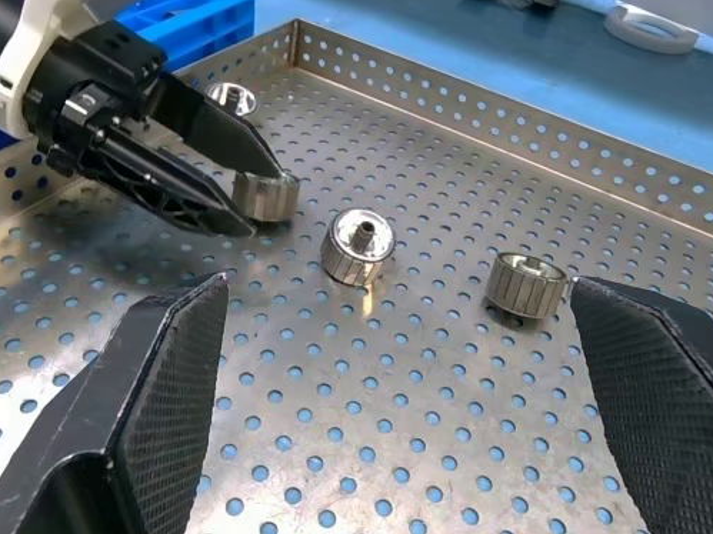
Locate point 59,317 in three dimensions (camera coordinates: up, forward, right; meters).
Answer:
(-0.022, 0.241, -0.130)

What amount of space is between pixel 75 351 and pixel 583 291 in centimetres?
20.5

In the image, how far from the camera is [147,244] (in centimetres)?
28.0

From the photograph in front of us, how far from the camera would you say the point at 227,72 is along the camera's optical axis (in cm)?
38.0

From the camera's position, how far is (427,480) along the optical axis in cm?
22.0

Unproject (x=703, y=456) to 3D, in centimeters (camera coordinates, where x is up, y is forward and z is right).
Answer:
(-2.3, 6.9, 4.1)

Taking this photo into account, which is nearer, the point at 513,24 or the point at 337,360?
the point at 337,360

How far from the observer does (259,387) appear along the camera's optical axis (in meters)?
0.234

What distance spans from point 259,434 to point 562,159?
280 mm

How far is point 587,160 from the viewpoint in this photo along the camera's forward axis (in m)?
0.378

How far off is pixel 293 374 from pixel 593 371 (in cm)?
16.1

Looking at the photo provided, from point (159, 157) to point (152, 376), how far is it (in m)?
0.174

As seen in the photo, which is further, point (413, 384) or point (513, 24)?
point (513, 24)

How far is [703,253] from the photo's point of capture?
35.3cm

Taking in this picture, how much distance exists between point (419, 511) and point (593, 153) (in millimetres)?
268

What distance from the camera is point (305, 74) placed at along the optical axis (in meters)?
0.440

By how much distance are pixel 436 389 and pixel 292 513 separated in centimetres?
8.2

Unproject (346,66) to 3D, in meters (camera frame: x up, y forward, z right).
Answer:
(0.154, 0.425, -0.008)

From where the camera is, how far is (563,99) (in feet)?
1.589

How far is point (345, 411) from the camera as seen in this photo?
0.234 metres

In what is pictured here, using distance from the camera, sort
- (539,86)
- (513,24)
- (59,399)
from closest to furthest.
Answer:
(59,399) < (539,86) < (513,24)

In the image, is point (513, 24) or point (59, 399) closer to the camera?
point (59, 399)

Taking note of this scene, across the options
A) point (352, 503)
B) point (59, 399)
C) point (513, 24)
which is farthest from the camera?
point (513, 24)
